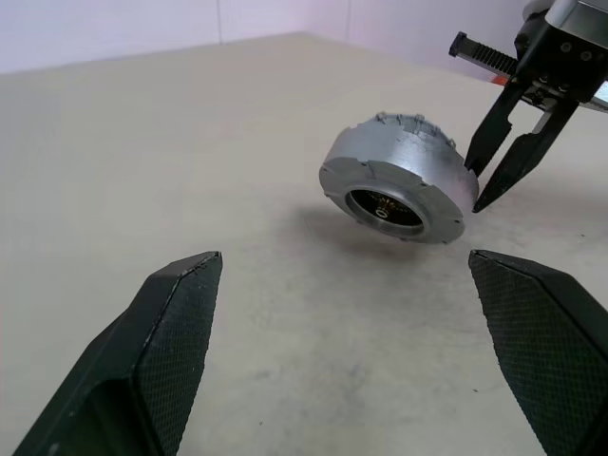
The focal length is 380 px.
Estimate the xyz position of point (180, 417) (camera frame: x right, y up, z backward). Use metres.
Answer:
(-0.024, -0.036, -0.071)

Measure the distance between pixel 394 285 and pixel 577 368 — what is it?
15.3 centimetres

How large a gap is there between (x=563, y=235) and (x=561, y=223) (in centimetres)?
1.5

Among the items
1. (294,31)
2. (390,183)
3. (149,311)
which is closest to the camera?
(149,311)

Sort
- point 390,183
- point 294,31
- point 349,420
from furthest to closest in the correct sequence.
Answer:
point 294,31
point 390,183
point 349,420

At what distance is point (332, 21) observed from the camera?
0.849 m

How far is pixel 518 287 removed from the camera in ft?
0.263

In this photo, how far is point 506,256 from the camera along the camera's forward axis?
0.304ft

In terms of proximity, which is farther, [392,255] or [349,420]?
[392,255]

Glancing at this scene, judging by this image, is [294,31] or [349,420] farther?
[294,31]

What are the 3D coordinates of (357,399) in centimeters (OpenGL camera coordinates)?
(2.3, -7.4, -16.1)

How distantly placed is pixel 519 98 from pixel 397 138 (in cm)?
7.0

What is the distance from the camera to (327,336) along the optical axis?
18.7 centimetres

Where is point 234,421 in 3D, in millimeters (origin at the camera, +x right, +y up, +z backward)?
(-29, -78, -150)

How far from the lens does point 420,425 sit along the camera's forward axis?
6.04 inches

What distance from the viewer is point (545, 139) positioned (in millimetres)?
195

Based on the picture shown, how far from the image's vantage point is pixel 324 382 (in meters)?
0.167

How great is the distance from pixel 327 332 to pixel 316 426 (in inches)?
1.87

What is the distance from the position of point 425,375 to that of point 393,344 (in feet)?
0.067

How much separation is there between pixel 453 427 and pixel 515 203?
20.0cm

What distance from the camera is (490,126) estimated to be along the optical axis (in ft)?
0.653

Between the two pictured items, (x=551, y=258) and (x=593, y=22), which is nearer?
(x=593, y=22)

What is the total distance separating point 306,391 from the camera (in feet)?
0.533
